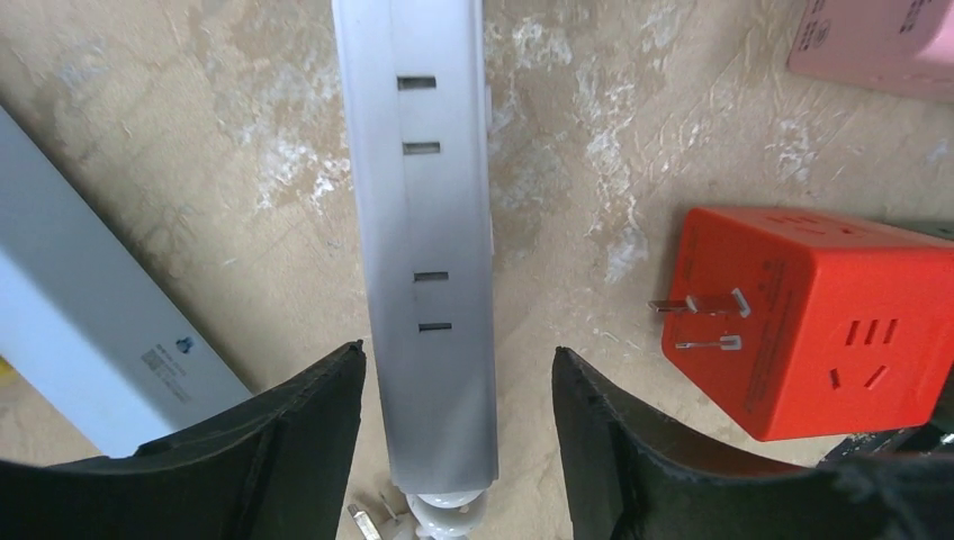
the pink block left-right relation to gripper: right
fingers to the pink block forward along the gripper's pointing direction (inches): 2.0
camera-to-red plug distance (inches): 5.0
the red plug lateral side vs the fingertips: right
